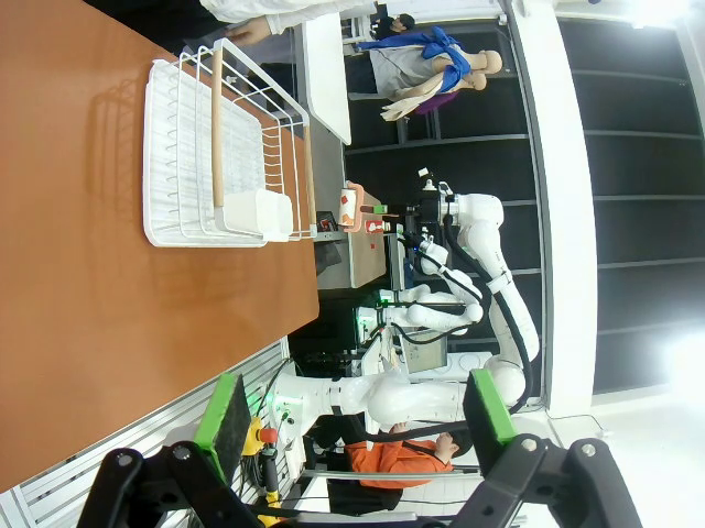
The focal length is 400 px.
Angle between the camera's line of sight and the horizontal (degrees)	12
